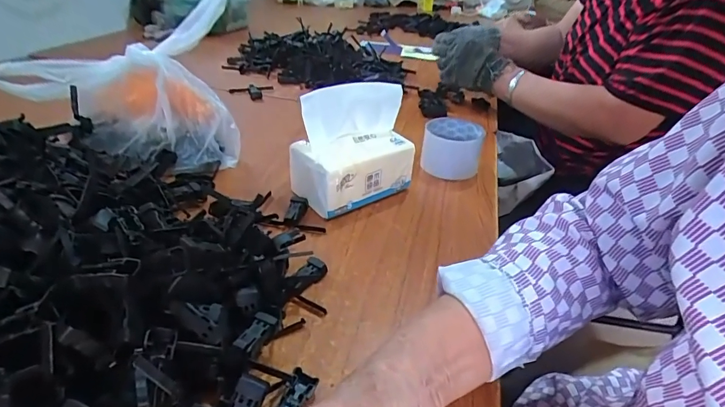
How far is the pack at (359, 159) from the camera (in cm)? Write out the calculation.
Opposite edges: (346, 83), (346, 212)
Physical size ≈ 16.2 cm
Size in pixels = 212 − 83 = 129 px
Focal length ≈ 430 px
Distance from the camera = focal length × physical size ÷ size in pixels = 430 × 16.2 ÷ 129 = 54.0 cm
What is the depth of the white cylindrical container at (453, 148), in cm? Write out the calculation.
Opposite edges: (421, 148), (481, 148)
Physical size ≈ 8.8 cm
Size in pixels = 481 − 421 = 60 px
Distance from the camera = focal length × physical size ÷ size in pixels = 430 × 8.8 ÷ 60 = 63.1 cm
